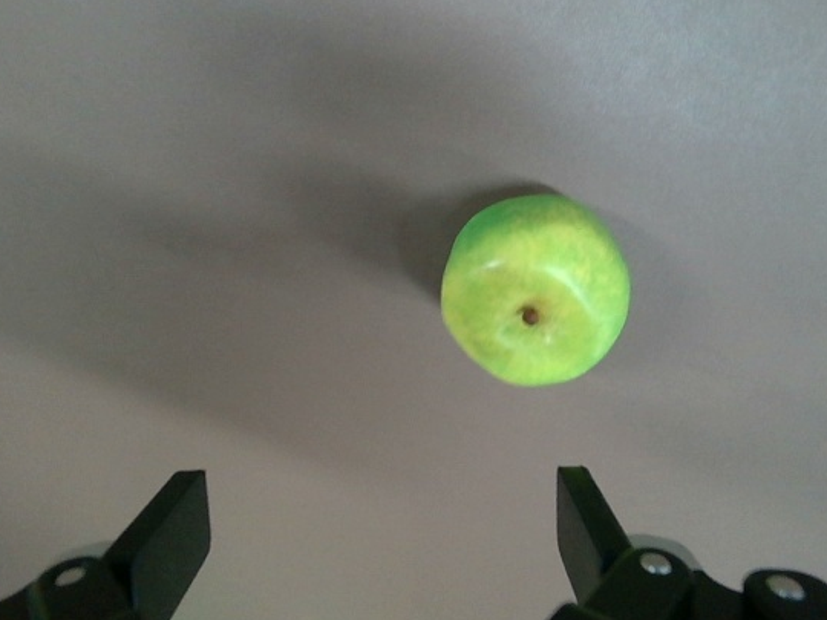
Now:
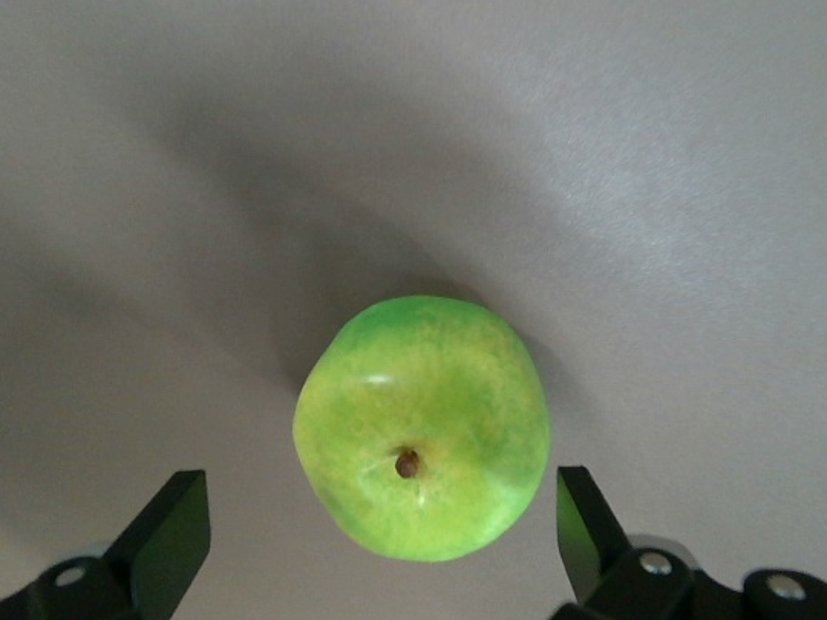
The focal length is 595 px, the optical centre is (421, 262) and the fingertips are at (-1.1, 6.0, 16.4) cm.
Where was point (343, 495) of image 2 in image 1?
[491, 350]
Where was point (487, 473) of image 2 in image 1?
[587, 306]
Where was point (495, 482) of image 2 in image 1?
[594, 311]
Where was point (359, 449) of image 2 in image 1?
[494, 314]
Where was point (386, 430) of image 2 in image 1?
[509, 295]
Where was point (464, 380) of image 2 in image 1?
[554, 247]
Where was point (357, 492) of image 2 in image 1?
[500, 345]
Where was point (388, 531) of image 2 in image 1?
[529, 367]
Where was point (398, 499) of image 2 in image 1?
[531, 342]
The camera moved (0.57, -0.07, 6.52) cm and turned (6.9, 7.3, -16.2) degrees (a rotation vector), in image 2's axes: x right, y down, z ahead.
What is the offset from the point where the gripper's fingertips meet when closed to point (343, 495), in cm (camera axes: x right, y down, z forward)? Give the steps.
Same point in image 1: (491, 350)
Lens distortion: small
Corrected for the turn = (491, 350) rotated by (-6.9, -7.3, 16.2) degrees = (378, 429)
Shift in y = 429 - 495 = -66 px
Pixels from centre = 429 - 262 = 167 px
Depth = (focal length · move down - pixels from centre · move ahead) / shift = (595 · (-0.07) - 167 · 6.52) / (-66) = (-41.65 - 1088.84) / (-66) = -1130.49 / (-66) = 17.1 cm
Right of the camera = (x - centre x) · depth / focal length = (343 - 421) · 17.1 / 595 = -2.2 cm
Down from the camera = (y - centre y) · depth / focal length = (495 - 262) · 17.1 / 595 = 6.7 cm
Offset = (right, down, depth) - fingertips = (-2.2, 6.7, 17.1) - (-1.1, 6.0, 16.4) = (-1.1, 0.7, 0.7) cm
Would the fingertips close on that exact spot? maybe
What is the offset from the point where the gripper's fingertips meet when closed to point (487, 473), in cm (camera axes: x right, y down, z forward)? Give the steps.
Same point in image 1: (587, 306)
Lens distortion: small
Corrected for the turn = (587, 306) rotated by (-6.9, -7.3, 16.2) degrees = (482, 410)
Shift in y = 410 - 473 = -63 px
Pixels from centre = 410 - 262 = 148 px
Depth = (focal length · move down - pixels from centre · move ahead) / shift = (595 · (-0.07) - 148 · 6.52) / (-63) = (-41.65 - 964.96) / (-63) = -1006.61 / (-63) = 16.0 cm
Right of the camera = (x - centre x) · depth / focal length = (487 - 421) · 16.0 / 595 = 1.8 cm
Down from the camera = (y - centre y) · depth / focal length = (473 - 262) · 16.0 / 595 = 5.7 cm
Offset = (right, down, depth) - fingertips = (1.8, 5.7, 16.0) - (-1.1, 6.0, 16.4) = (2.9, -0.3, -0.4) cm
Would the fingertips close on that exact spot? maybe
